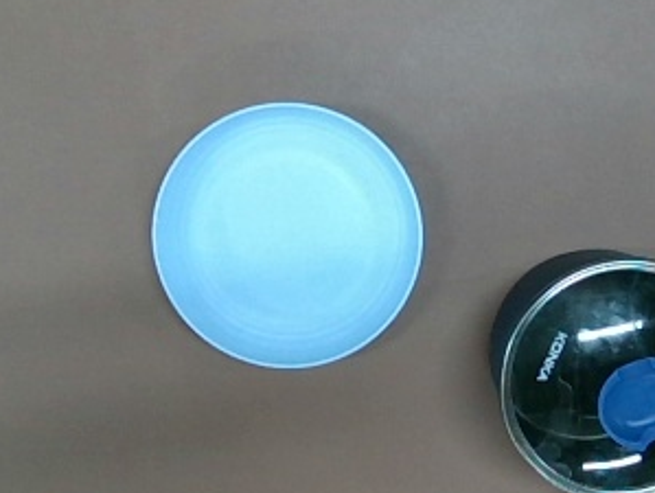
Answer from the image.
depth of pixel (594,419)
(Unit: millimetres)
543 mm.
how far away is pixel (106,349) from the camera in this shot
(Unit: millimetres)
665 mm.
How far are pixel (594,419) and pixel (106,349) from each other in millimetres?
367 mm.
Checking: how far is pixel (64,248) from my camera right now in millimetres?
657 mm.
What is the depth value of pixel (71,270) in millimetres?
659 mm.
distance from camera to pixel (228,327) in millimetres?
645 mm.
